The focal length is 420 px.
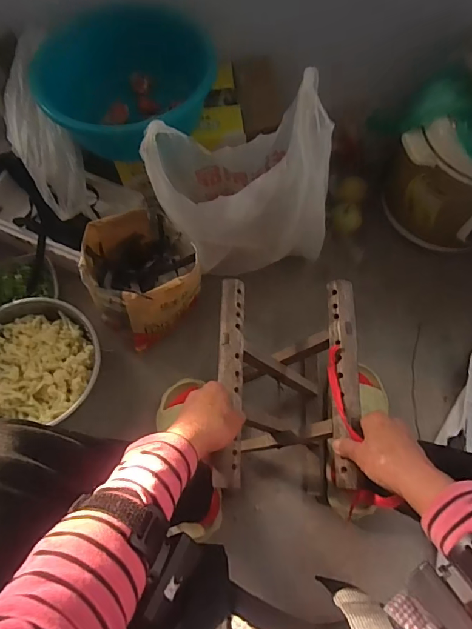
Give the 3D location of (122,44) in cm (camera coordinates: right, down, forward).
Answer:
(-22.5, -53.6, 82.9)

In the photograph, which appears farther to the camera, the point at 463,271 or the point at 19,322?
the point at 463,271

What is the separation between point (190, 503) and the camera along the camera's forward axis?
636 mm

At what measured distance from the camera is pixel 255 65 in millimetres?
884

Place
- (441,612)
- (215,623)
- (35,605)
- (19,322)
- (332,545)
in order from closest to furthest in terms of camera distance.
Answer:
(35,605) → (215,623) → (441,612) → (332,545) → (19,322)

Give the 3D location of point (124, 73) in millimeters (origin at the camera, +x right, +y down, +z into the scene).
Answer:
(-219, -475, 824)

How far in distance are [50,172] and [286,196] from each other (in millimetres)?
436

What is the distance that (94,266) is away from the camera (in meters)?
0.742

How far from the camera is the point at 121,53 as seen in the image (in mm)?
827

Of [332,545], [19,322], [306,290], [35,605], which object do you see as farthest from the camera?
[306,290]

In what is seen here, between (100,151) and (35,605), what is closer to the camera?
(35,605)

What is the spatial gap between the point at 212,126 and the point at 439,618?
2.664ft

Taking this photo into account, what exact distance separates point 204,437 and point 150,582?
0.420ft

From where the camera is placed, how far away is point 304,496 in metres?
0.732

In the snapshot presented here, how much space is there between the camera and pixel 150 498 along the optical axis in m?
0.346

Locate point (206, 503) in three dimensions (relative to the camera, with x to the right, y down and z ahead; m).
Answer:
(-0.046, 0.293, 0.648)

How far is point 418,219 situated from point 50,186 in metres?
0.726

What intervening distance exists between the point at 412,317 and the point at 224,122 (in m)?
0.550

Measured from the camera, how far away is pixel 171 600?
34.1 cm

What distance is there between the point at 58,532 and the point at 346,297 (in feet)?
1.426

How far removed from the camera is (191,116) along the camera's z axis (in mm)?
720

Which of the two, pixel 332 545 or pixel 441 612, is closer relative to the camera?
pixel 441 612

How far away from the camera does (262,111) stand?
0.823 m
